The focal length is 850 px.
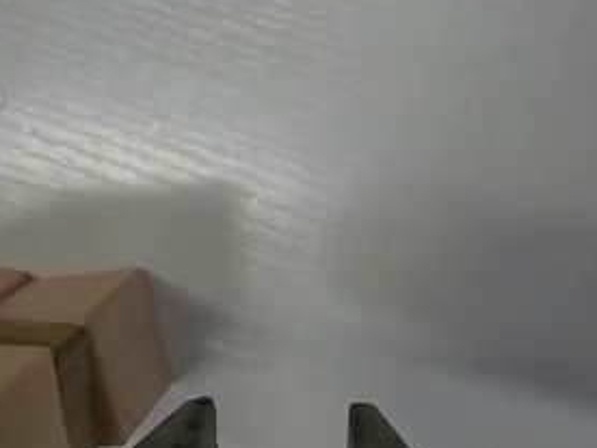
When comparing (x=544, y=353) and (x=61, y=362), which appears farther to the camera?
(x=544, y=353)

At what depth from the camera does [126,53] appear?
0.595 ft

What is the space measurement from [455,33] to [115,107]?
2.84 inches

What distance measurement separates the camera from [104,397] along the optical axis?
17.1cm

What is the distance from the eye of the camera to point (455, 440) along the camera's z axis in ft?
0.624

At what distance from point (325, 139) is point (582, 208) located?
0.175 ft

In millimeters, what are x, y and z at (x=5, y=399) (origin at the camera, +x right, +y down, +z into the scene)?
(-49, 29, 140)

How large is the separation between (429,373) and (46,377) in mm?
83

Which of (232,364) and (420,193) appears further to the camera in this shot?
(232,364)

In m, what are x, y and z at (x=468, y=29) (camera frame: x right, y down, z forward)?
(0.032, -0.036, 0.165)

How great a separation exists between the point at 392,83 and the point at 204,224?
5.1 cm

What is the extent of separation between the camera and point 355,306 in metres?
0.186

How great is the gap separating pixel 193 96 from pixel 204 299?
45 mm

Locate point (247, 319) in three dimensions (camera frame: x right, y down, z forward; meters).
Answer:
(-0.012, 0.022, 0.193)

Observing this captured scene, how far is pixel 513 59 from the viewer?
0.541 ft

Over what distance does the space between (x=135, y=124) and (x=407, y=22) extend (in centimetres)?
6.1

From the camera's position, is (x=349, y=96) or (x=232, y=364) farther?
(x=232, y=364)

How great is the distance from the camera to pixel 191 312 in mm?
195

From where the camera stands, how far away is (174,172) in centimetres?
18.7

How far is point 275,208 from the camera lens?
18.4cm

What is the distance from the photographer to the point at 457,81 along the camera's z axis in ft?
0.552
